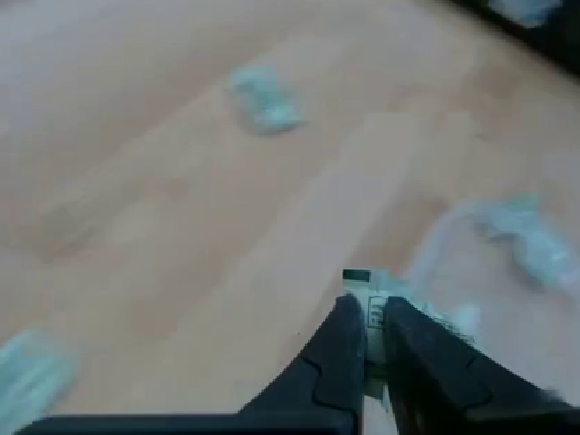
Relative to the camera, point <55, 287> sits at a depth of 21.2 centimetres.
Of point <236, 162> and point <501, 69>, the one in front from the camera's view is point <236, 162>.
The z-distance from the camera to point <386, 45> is 40.8 centimetres.
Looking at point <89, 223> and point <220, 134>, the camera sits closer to point <89, 223>.
